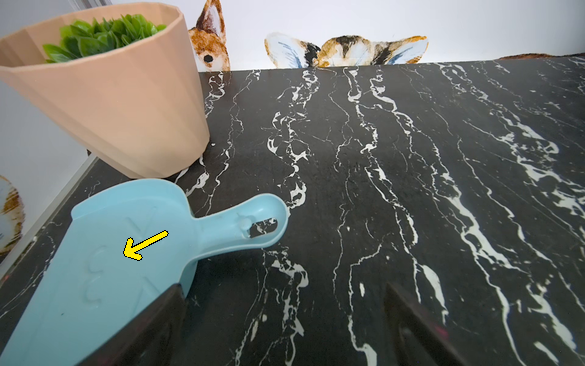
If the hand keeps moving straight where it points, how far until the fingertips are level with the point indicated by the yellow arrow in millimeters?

57 mm

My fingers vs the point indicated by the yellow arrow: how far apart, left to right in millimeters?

left 126 mm

